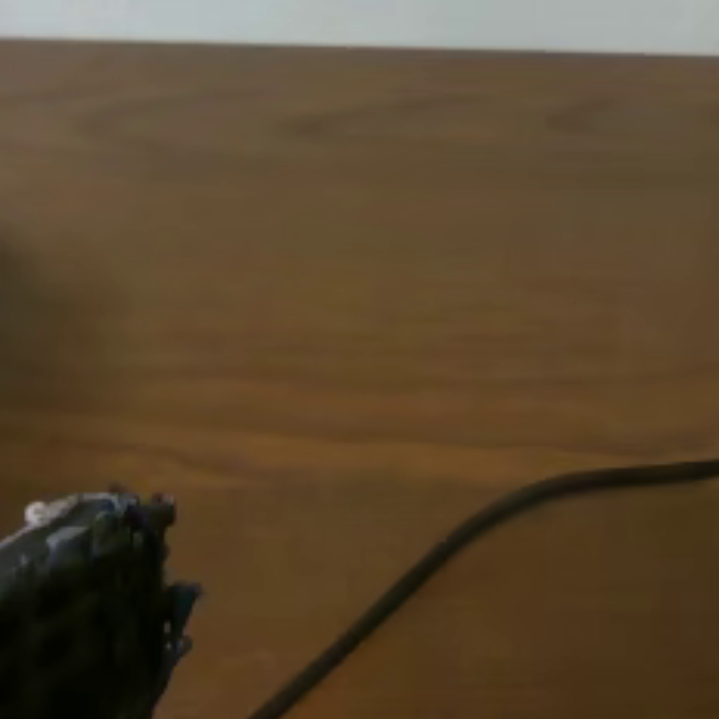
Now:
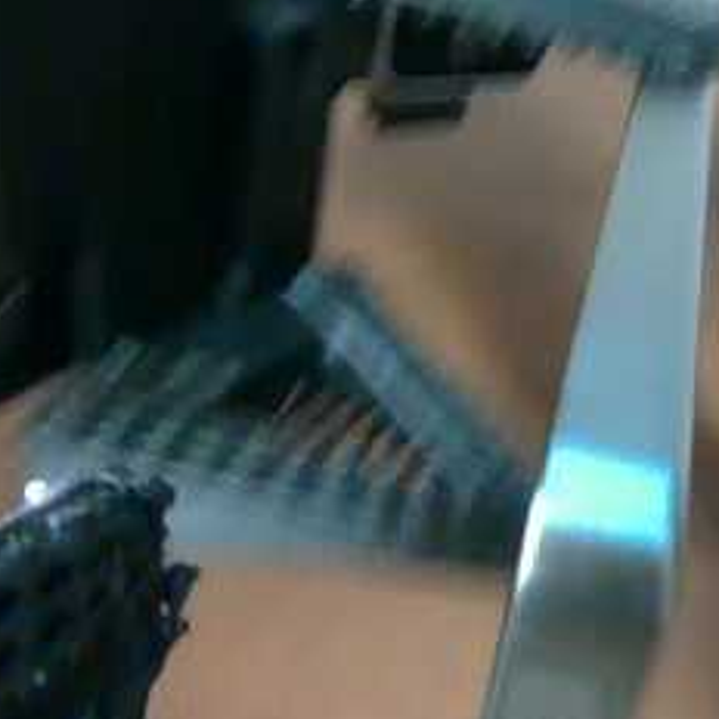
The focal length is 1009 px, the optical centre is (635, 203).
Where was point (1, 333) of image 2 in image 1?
moved
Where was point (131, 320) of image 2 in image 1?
out of view
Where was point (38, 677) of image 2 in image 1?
on the gripper
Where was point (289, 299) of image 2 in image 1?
out of view
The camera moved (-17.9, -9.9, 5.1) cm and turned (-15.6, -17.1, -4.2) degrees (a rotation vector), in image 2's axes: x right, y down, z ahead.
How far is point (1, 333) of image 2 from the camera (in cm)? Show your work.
In image 1: it moved, so can't triangulate
Depth by eye ~ 13.7 cm
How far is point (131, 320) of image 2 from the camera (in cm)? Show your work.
In image 1: out of view, so can't triangulate
Depth by eye ~ 14.8 cm
